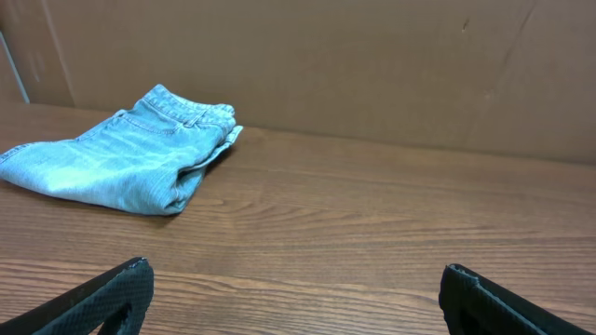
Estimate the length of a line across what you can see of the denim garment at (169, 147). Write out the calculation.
Actual span: about 25.4 cm
Endpoints: (57, 197), (234, 120)
Span in pixels = sqrt((234 - 57)^2 + (197 - 120)^2) = 193 px
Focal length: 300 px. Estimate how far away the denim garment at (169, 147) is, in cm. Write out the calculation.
Depth = focal length * actual span / span in pixels = 300 * 25.4 / 193 = 39.5 cm
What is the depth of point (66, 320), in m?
0.061
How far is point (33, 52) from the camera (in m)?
0.552
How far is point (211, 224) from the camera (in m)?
0.359
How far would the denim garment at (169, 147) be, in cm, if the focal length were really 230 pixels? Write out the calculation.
Depth = focal length * actual span / span in pixels = 230 * 25.4 / 193 = 30.3 cm
